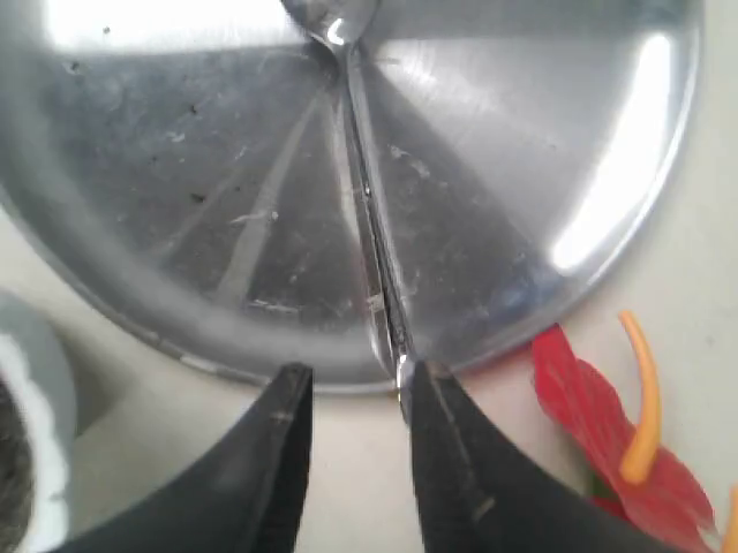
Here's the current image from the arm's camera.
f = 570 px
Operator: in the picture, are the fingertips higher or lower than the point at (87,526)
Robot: higher
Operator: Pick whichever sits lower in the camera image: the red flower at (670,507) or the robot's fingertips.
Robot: the red flower at (670,507)
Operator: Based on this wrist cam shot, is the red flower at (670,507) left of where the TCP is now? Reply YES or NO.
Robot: NO
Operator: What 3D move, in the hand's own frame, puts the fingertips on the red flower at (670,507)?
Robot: 10.0 centimeters to the right; 7.1 centimeters down; 4.4 centimeters forward
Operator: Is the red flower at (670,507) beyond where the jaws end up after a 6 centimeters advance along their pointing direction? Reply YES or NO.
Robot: NO
